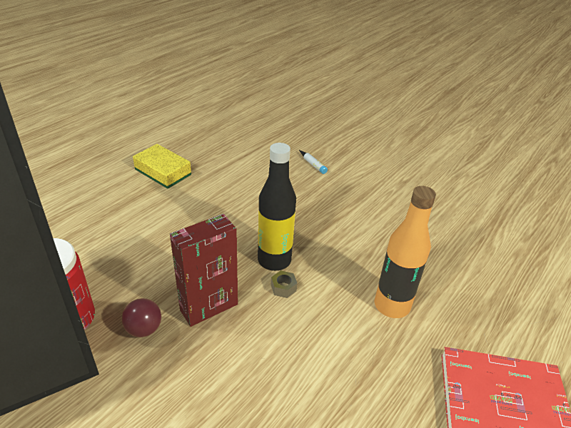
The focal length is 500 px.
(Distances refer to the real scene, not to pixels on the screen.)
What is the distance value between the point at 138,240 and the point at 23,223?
0.501 m

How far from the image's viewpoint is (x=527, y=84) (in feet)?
4.922

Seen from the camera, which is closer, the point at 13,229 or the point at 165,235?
the point at 13,229

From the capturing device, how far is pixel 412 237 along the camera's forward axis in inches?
27.75

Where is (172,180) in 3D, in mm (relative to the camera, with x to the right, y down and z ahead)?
(-231, -69, 1028)

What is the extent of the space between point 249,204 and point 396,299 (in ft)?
1.203

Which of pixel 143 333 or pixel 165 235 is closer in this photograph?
pixel 143 333

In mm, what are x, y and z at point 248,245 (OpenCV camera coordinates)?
(-67, 56, 916)

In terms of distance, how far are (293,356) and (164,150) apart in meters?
0.552

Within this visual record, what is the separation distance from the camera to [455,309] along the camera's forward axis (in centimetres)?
82.4

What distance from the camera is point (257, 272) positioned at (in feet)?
2.840

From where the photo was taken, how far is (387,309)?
0.796 metres

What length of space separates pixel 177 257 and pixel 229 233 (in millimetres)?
79

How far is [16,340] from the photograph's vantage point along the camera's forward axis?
1.580 ft

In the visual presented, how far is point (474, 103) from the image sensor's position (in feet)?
4.553

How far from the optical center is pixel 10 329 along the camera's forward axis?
47.1 cm

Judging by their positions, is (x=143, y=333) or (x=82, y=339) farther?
(x=143, y=333)

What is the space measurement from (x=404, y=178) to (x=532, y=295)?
1.191 ft

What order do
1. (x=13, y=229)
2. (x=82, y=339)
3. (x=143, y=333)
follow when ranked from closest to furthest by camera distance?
(x=13, y=229) → (x=82, y=339) → (x=143, y=333)

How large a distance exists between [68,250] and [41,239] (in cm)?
27.9

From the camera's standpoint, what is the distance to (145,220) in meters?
0.952

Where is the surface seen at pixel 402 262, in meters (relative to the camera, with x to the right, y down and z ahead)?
(0.169, 0.071, 0.727)

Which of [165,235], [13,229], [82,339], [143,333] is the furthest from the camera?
[165,235]
